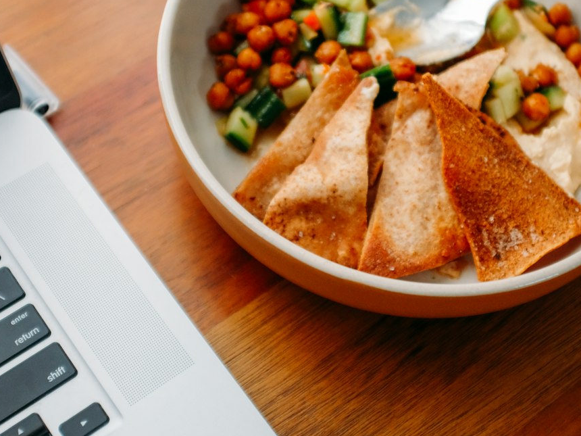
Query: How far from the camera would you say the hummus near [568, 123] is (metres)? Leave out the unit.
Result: 0.459
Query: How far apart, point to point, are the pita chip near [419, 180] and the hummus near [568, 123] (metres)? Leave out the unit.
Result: 0.069
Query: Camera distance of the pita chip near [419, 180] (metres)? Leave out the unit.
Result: 0.432
